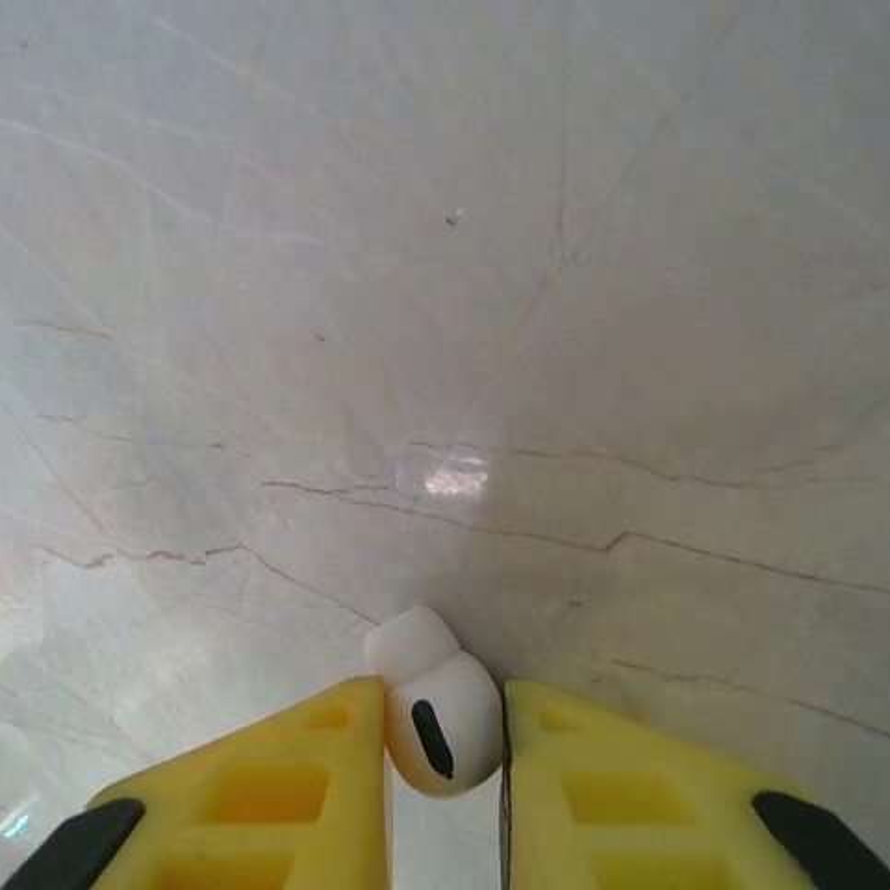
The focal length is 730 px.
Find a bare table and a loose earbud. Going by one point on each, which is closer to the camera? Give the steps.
Bare table: at (592, 279), depth ≈ 6.4 cm
Loose earbud: at (442, 716), depth ≈ 8.4 cm
Depths: 6.4 < 8.4
Answer: bare table
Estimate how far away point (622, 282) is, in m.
0.063
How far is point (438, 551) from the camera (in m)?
0.089
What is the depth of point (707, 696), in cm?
7.7
